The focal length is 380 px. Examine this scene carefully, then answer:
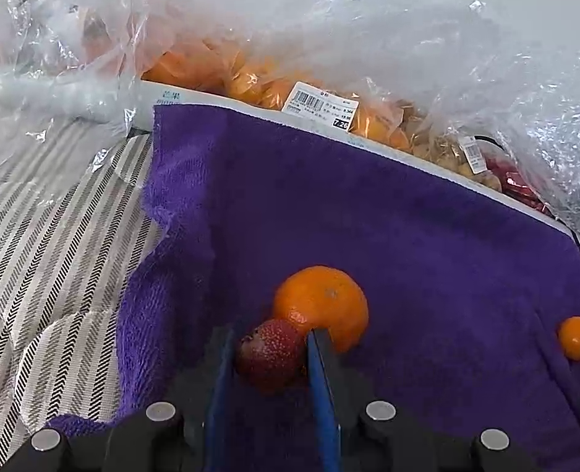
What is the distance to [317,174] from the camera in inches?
9.10

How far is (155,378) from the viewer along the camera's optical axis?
0.326ft

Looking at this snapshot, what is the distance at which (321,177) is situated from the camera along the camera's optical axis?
0.23 metres

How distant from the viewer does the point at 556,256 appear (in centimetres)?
28.0

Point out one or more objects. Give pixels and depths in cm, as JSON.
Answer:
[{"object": "large orange", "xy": [321, 305], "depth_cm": 14.5}, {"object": "small dark-red fruit", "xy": [270, 355], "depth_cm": 11.2}, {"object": "purple towel", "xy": [430, 246], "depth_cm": 24.3}]

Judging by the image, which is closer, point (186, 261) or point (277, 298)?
point (186, 261)

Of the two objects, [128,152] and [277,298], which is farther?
[128,152]

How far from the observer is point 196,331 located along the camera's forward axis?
130 mm

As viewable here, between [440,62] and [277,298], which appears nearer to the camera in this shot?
[277,298]

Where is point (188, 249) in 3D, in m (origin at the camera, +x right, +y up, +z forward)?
(-0.036, -0.005, 0.131)

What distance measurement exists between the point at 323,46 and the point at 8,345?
0.34 m

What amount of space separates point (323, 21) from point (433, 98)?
0.429ft

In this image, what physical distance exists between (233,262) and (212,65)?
210 mm

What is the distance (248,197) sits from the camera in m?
0.20

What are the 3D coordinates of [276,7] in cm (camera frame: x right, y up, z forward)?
(-1.0, 21.4, 31.0)

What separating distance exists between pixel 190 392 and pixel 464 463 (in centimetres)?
6.4

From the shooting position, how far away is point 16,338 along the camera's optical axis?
0.398 feet

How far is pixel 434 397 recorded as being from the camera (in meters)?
0.16
